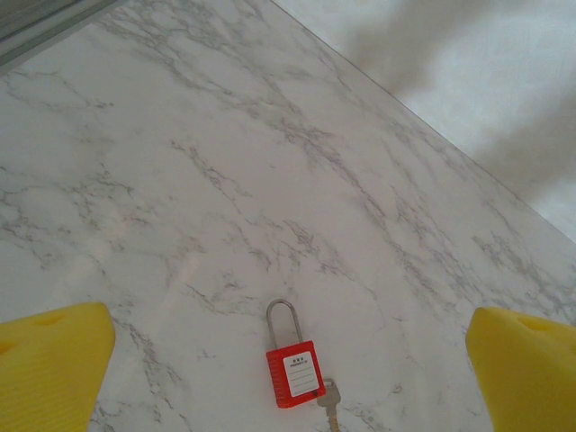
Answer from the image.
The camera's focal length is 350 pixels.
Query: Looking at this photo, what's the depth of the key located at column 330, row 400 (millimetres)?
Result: Around 313 millimetres.
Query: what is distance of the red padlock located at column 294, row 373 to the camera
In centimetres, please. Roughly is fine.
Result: Around 29 centimetres.
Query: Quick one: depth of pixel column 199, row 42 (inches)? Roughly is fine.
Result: Around 17 inches.
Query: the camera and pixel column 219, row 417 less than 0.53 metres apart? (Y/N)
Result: Y.
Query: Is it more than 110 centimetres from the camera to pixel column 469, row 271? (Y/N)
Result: N.
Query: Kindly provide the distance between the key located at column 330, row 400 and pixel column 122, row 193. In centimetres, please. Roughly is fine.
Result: Around 26 centimetres.
